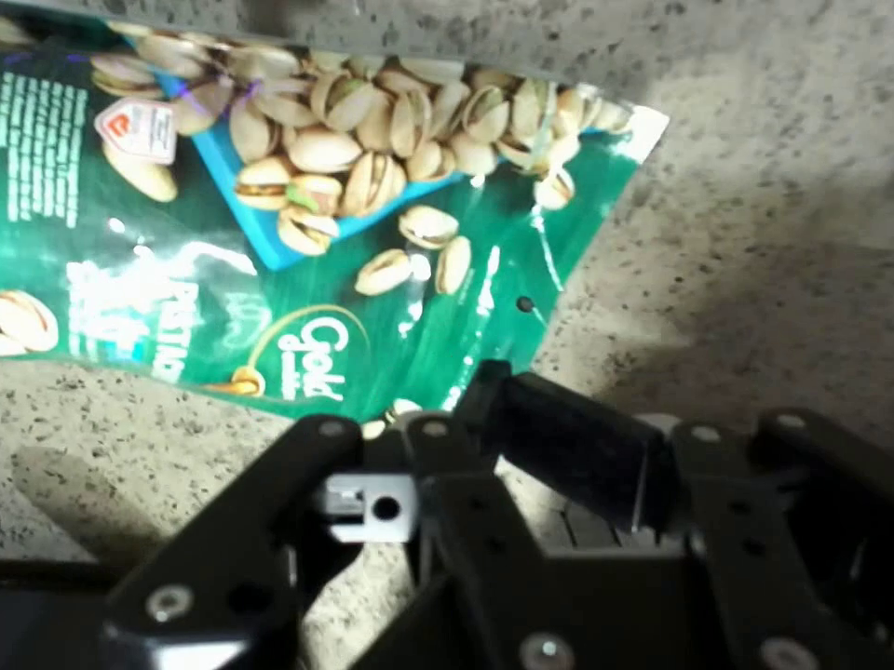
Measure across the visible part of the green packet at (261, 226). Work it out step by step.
Physical size ≈ 10.8 cm
Endpoints: (239, 403), (284, 45)
Apparent size = √((284 − 239)² + (403 − 45)²) = 361 px
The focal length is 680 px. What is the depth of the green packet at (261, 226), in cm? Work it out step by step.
Depth = focal length × physical size / apparent size = 680 × 10.8 / 361 = 20.3 cm
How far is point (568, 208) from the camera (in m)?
0.211
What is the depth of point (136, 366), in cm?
20.6
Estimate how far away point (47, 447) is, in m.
0.277
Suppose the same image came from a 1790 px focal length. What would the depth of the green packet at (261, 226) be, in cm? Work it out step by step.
Depth = focal length × physical size / apparent size = 1790 × 10.8 / 361 = 53.6 cm
